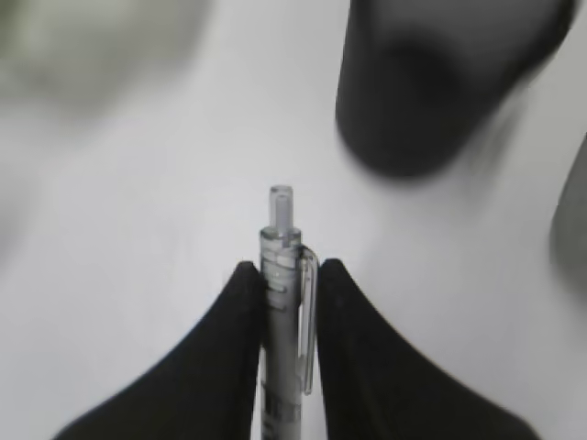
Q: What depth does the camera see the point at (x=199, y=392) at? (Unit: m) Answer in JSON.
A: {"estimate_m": 0.065}
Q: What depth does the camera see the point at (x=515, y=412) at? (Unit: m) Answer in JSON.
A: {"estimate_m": 0.261}
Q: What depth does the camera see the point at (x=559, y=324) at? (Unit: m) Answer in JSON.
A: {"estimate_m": 0.283}
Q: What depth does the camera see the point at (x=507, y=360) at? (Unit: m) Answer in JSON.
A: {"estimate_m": 0.273}
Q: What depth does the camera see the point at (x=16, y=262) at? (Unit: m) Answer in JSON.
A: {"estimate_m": 0.300}
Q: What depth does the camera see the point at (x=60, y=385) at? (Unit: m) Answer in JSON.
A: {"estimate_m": 0.273}
